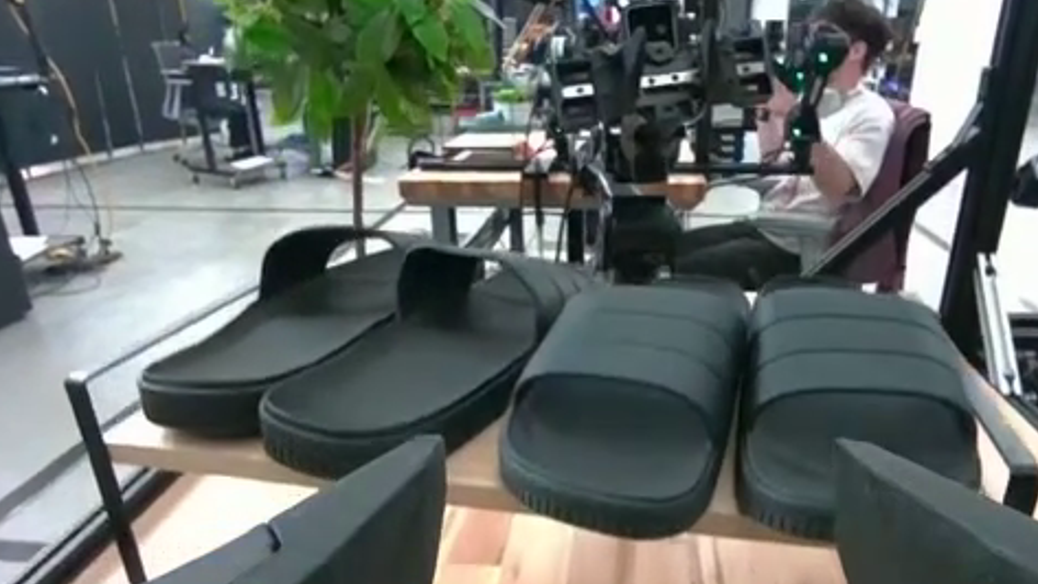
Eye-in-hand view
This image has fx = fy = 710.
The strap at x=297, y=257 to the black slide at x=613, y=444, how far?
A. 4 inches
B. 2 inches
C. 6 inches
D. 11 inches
D
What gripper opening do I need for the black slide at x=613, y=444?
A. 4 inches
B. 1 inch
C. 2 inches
A
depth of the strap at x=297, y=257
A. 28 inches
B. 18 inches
B
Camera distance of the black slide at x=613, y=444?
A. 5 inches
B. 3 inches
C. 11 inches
C
